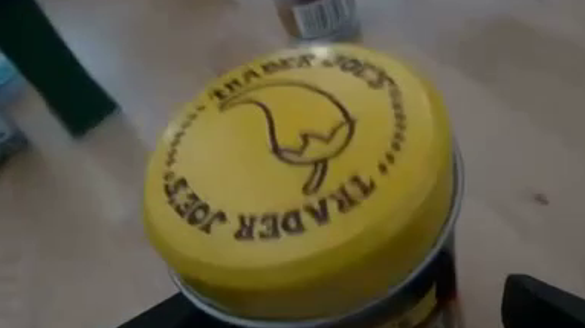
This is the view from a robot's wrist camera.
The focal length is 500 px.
- open gripper how much for the yellow lid, in m?
- 0.047 meters
- What's the range from the camera to the yellow lid, in m?
- 0.071 meters
